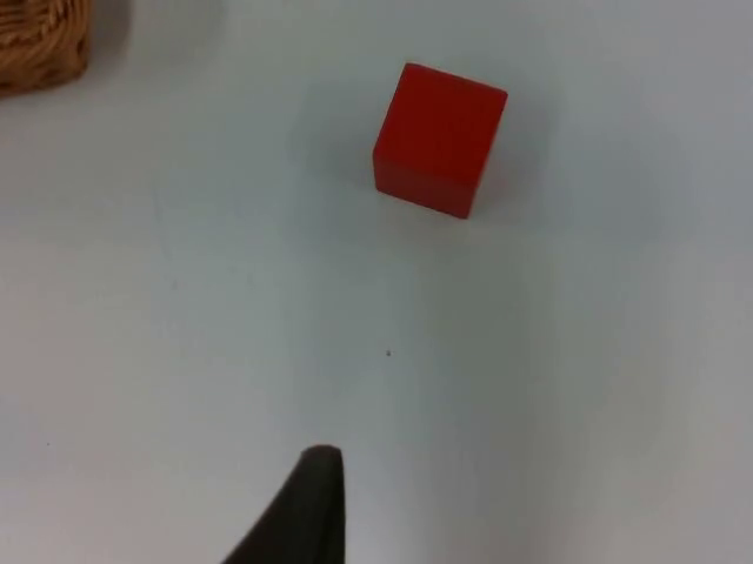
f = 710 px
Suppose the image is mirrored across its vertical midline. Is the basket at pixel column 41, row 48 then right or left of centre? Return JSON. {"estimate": "right"}
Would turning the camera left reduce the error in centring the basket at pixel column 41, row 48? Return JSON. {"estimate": "yes"}
